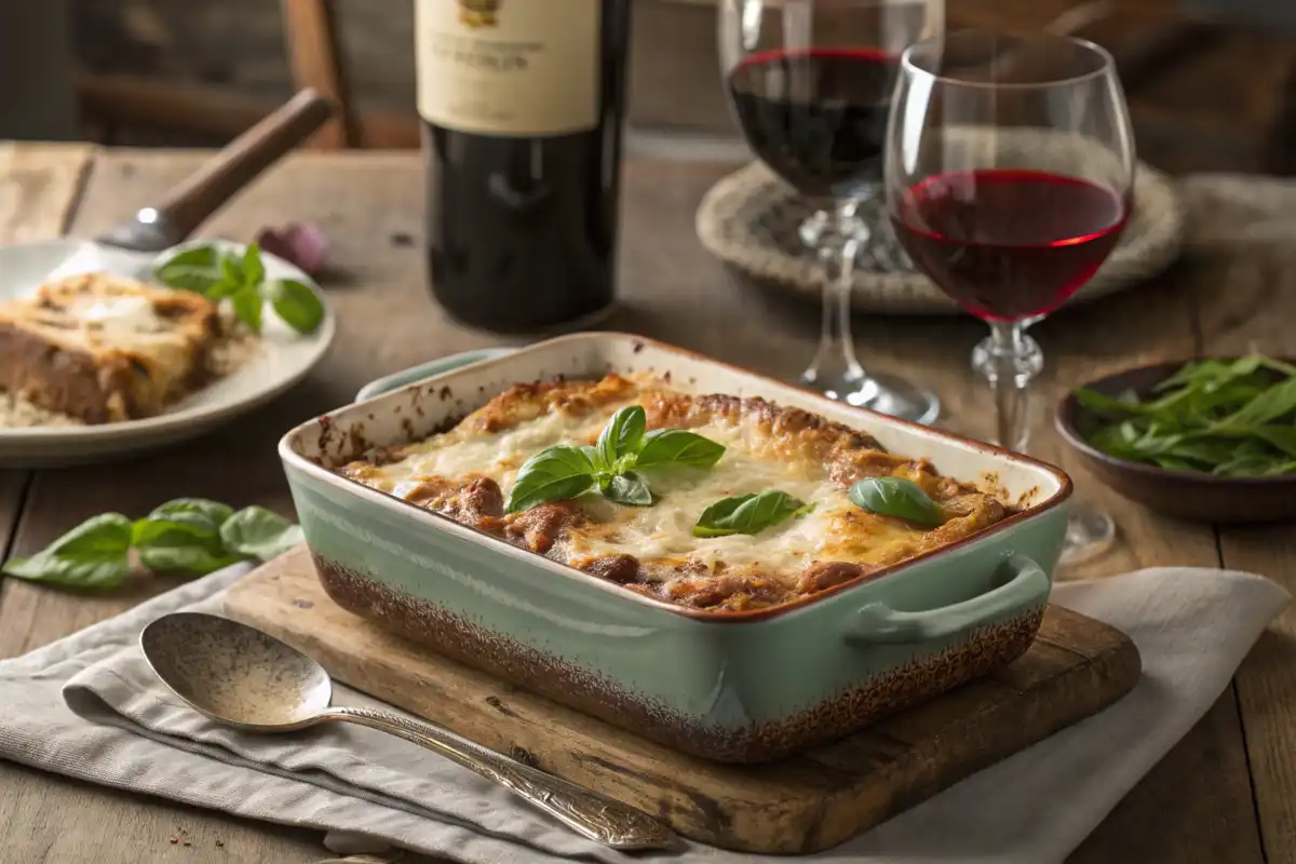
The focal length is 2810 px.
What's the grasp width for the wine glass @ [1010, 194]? approx. 9 cm
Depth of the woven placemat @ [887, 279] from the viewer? approx. 132 cm
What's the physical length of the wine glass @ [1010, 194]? approx. 20 cm
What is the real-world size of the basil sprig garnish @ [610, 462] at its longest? approx. 7 cm
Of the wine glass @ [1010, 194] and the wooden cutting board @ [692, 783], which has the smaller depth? the wooden cutting board
